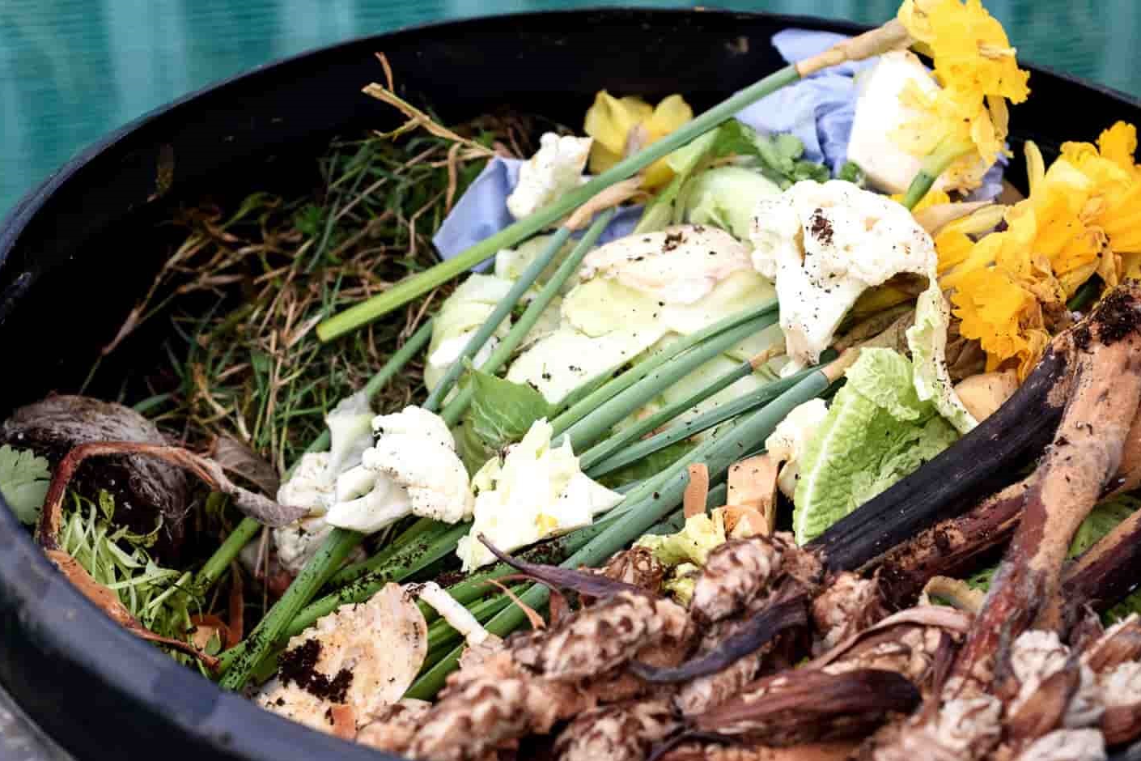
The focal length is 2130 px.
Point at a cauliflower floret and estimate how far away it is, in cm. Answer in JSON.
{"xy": [834, 256], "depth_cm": 96.6}
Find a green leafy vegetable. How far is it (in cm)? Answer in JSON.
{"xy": [866, 441], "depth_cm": 93.7}
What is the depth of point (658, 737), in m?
0.777
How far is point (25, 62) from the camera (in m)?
1.372
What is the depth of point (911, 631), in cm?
79.6
